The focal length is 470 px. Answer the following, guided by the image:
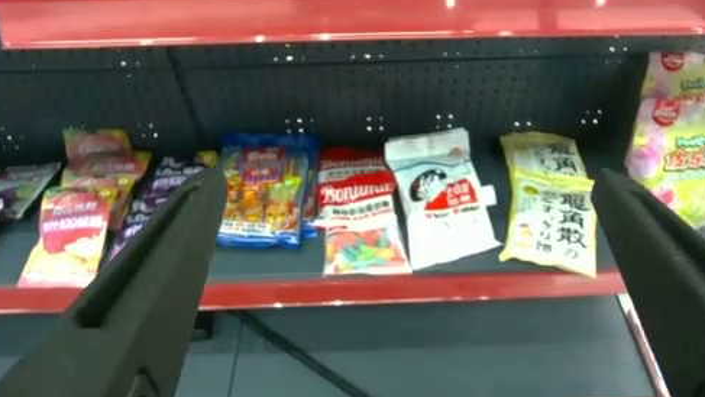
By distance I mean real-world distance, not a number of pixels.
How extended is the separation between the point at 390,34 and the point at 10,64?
672 millimetres

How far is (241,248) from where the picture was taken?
69.8 cm

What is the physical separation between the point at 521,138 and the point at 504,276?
0.943 ft

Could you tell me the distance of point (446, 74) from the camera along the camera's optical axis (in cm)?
76.3

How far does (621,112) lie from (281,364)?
806 mm

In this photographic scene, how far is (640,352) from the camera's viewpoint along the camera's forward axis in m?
0.955

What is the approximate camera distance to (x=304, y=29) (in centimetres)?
38.8

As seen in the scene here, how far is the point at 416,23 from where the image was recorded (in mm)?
383

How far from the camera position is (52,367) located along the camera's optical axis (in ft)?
0.237

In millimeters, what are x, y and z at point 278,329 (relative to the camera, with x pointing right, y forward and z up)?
(-160, 1028, -284)

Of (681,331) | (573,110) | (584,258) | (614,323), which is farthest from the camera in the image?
(614,323)

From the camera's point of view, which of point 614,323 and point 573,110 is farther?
point 614,323

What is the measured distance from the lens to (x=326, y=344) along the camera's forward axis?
1006 millimetres

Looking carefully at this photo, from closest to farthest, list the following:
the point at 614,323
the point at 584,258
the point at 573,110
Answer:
the point at 584,258, the point at 573,110, the point at 614,323

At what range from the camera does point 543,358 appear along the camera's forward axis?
0.968 metres

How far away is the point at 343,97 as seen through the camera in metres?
0.793

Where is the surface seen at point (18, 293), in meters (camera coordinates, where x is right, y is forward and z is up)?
(-0.470, 0.686, -0.134)

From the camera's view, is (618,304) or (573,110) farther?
(618,304)

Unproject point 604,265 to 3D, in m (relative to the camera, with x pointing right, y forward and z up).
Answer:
(0.364, 0.667, -0.098)

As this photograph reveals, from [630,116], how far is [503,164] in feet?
0.785

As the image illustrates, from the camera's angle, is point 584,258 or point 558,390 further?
point 558,390

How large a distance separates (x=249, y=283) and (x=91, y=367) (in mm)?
605

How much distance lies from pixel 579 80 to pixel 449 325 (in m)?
0.561
